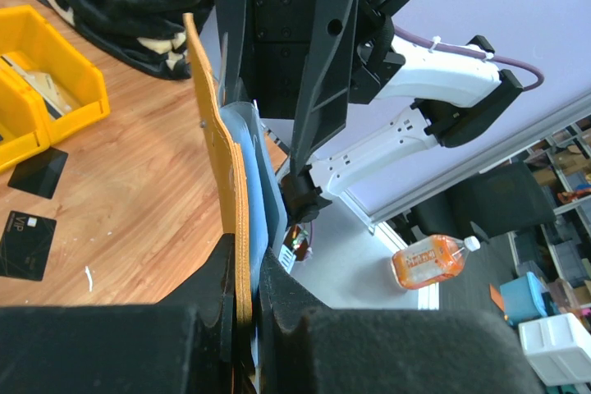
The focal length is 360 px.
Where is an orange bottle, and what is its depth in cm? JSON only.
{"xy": [429, 262], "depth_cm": 82.9}
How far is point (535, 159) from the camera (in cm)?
491.0
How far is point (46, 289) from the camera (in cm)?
41.7
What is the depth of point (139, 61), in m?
0.692
